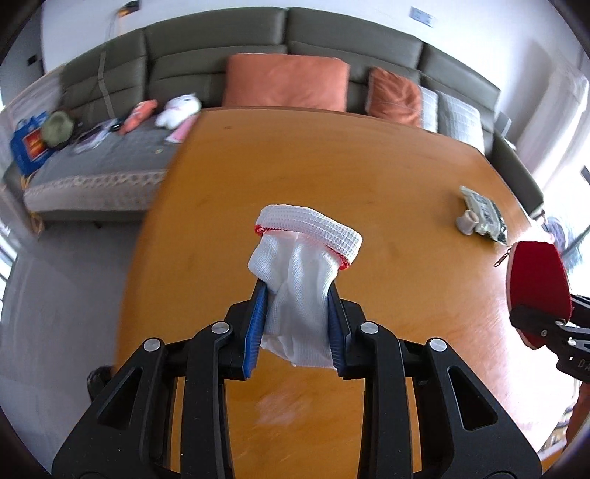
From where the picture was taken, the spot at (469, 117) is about 35.4 inches away.
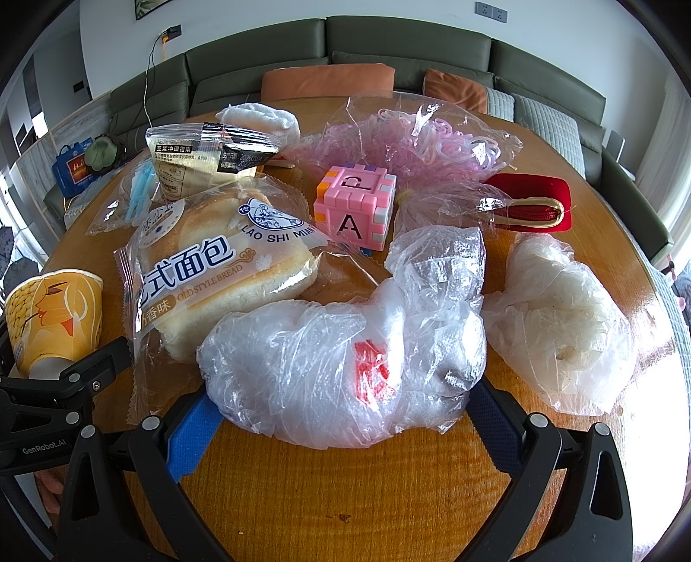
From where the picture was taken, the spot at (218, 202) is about 4.2 inches away.
